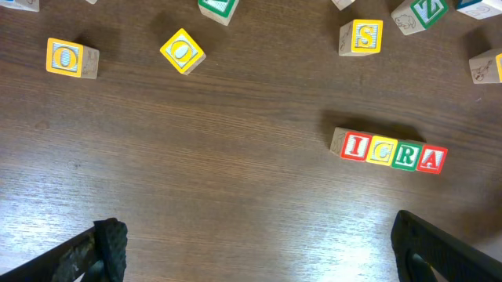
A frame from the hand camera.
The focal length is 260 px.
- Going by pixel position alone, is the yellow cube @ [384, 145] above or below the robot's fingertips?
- In the frame, the yellow cube @ [384, 145] is above the robot's fingertips.
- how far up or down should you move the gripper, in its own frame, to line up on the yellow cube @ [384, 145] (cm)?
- It's 5.3 centimeters down.
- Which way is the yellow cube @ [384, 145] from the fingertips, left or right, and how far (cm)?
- Best guess: 14.6 centimeters right.
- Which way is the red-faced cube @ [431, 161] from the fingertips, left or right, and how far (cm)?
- Best guess: 20.3 centimeters right.
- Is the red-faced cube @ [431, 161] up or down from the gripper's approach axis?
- You'd move down.
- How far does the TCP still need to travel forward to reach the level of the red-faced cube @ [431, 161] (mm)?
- 174 millimeters.
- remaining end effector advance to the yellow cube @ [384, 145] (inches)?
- Looks like 6.9 inches.
